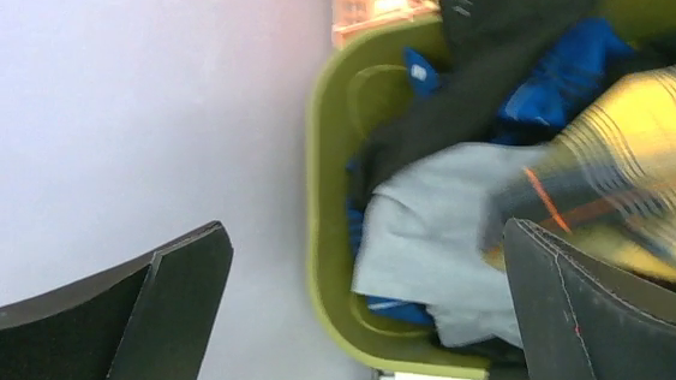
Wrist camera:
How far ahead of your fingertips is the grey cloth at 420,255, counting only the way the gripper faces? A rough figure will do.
9 centimetres or so.
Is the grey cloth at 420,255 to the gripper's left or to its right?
That's right.
